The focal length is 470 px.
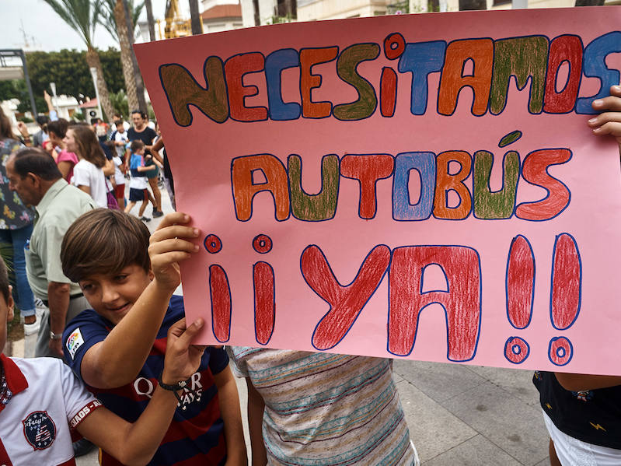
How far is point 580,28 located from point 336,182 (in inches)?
21.7

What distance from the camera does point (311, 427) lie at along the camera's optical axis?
3.85ft

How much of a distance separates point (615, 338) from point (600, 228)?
0.73ft

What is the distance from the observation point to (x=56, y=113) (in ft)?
33.0

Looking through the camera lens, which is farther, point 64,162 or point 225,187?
point 64,162

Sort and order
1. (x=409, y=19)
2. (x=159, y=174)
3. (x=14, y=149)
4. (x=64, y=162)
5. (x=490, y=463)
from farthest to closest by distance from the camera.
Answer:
(x=159, y=174)
(x=64, y=162)
(x=14, y=149)
(x=490, y=463)
(x=409, y=19)

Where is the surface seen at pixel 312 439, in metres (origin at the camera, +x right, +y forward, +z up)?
(0.01, 1.18, -0.52)

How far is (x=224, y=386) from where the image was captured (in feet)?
4.42

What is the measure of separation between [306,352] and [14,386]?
66 cm

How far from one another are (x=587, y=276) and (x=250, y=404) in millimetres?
944

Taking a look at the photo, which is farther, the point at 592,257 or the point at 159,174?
the point at 159,174

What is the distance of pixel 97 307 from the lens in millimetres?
1282

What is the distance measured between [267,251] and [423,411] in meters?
2.20

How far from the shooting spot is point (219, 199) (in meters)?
1.04

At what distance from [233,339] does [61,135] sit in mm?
5856

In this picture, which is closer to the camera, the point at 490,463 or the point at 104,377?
the point at 104,377

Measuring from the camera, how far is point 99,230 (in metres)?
1.33

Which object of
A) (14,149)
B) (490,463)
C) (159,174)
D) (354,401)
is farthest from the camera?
(159,174)

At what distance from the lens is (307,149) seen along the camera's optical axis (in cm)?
100

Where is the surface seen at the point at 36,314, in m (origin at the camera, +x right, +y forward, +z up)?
(-2.65, 4.60, -0.79)

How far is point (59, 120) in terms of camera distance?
243 inches

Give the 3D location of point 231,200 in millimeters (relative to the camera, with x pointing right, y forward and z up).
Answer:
(-174, 1038, 72)

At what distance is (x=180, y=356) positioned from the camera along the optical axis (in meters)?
1.04
